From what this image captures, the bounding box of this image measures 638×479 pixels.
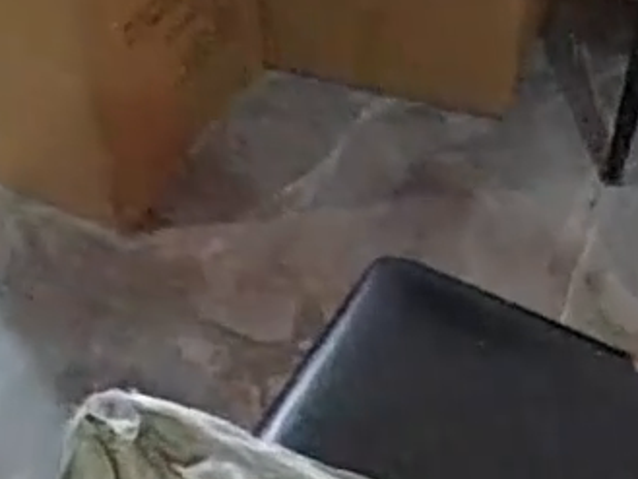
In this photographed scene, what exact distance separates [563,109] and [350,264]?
0.537 m

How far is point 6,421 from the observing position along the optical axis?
4.899 ft

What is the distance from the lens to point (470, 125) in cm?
192.6

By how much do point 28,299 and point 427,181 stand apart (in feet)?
2.290

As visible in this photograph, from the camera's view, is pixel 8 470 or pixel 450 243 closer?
pixel 8 470

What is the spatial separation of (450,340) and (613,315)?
2.225ft

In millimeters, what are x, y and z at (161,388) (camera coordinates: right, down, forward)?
(-214, 202, 1555)

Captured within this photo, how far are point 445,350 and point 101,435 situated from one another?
0.434 meters

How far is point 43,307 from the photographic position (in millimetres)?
1618

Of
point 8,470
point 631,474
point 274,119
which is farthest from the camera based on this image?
point 274,119

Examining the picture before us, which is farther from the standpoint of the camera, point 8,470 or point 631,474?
point 8,470

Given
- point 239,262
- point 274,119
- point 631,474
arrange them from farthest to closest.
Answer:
point 274,119, point 239,262, point 631,474

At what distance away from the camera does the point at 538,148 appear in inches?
73.33

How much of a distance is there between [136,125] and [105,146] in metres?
0.075

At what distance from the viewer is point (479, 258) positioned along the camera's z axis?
172.0cm

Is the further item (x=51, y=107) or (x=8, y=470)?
(x=51, y=107)

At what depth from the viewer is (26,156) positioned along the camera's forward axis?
174.0 centimetres

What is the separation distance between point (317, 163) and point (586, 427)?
100.7cm

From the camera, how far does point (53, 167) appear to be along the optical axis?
1.761 metres

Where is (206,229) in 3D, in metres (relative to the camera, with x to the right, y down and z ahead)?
(-0.170, -0.016, 1.692)

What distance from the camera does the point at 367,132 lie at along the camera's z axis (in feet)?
6.205

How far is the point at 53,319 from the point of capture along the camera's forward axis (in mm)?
1604

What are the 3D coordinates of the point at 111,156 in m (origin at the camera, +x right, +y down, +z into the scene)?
(-0.322, -0.131, 1.727)
